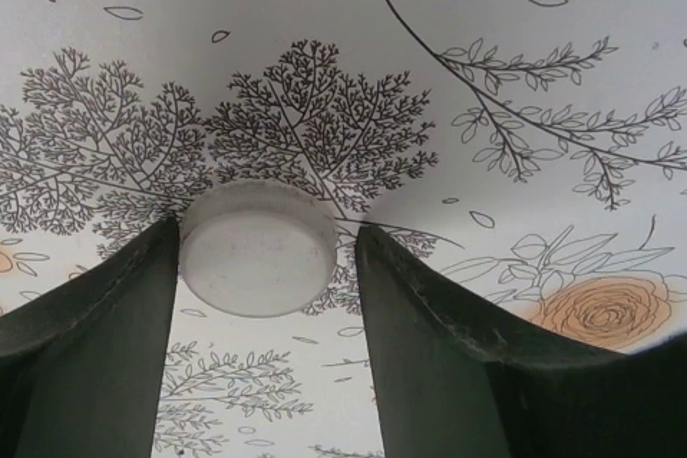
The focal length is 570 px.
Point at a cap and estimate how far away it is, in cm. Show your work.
Location: (258, 247)
Endpoints: (181, 245), (336, 252)
Apparent size = sqrt((336 - 181)^2 + (252 - 245)^2) = 155 px
Actual size: about 3.9 cm
Depth = focal length * actual size / apparent size = 570 * 3.9 / 155 = 14.3 cm
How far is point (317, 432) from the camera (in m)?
0.218
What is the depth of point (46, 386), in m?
0.063
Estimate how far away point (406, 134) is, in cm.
12.9
